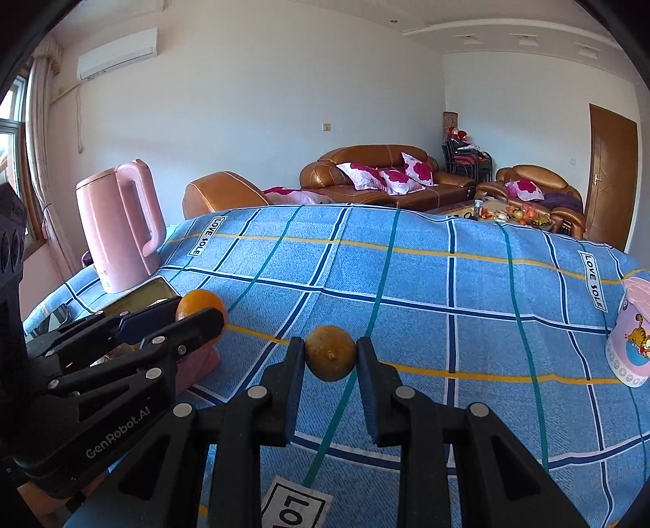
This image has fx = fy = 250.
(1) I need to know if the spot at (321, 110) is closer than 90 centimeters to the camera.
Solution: No
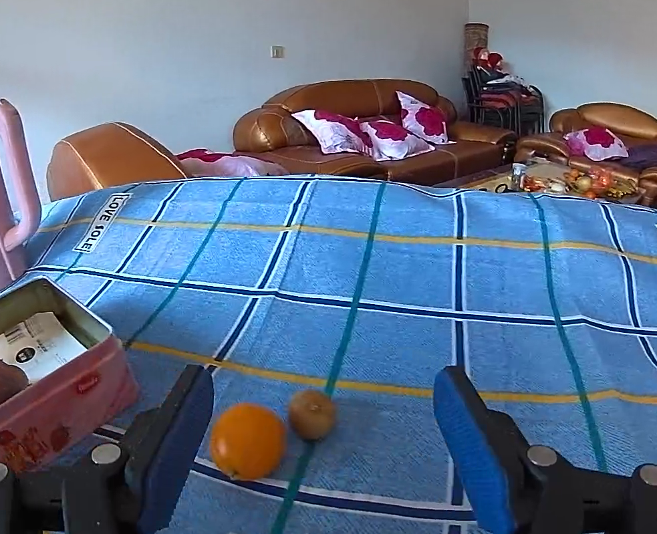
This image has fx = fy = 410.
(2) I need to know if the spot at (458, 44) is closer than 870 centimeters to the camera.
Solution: Yes
